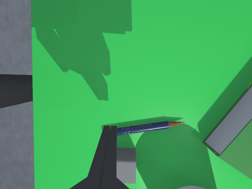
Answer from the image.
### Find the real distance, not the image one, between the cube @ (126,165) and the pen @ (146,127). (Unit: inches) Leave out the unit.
1.7

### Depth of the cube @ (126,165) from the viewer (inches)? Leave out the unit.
4.8

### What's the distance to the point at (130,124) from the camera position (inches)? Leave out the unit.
5.7

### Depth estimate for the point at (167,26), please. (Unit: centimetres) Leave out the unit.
12.8

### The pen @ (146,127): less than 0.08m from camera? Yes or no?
no

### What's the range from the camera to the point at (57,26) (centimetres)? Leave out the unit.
13.3

